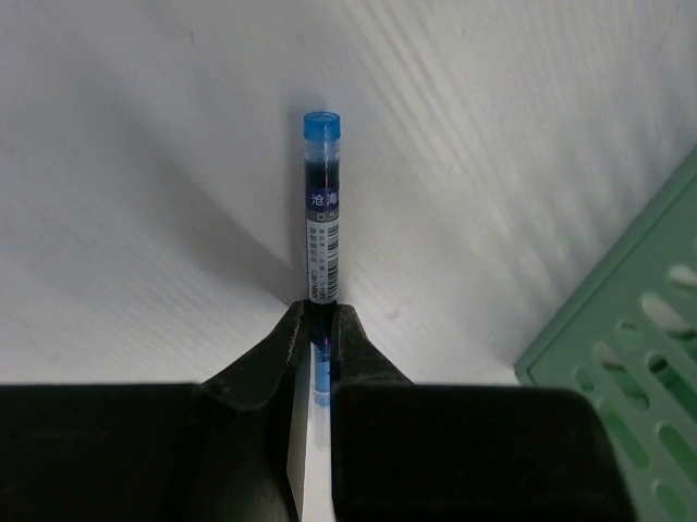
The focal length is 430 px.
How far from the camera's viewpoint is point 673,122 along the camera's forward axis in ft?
0.42

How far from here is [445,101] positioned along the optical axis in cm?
11.7

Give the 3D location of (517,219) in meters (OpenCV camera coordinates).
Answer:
(0.060, -0.015, 0.143)

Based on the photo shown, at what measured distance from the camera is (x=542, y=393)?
0.112ft

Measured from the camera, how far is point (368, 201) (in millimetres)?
133

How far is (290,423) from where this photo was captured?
76 mm

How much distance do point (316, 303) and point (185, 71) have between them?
7.7 centimetres

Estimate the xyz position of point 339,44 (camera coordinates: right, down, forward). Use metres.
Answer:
(0.000, -0.055, 0.106)

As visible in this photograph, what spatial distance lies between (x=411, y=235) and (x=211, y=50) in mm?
79

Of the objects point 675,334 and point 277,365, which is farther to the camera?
point 675,334

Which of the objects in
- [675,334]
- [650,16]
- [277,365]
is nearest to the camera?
[277,365]

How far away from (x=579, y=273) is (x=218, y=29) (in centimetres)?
14.7

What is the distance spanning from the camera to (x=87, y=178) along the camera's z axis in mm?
119

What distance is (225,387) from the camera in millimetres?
76

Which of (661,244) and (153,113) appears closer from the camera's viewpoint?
(153,113)

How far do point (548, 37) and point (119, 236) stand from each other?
5.25 inches

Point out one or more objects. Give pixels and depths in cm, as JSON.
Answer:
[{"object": "blue pen", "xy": [322, 218], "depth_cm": 12.1}]

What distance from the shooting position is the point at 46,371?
0.520 feet
